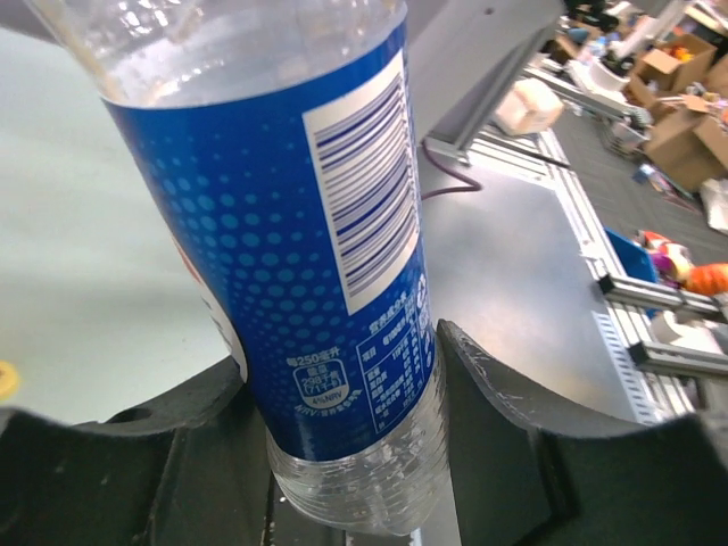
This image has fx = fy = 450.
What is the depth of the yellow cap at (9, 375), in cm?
32.7
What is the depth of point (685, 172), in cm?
325.1
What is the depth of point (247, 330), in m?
0.08
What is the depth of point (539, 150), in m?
0.92
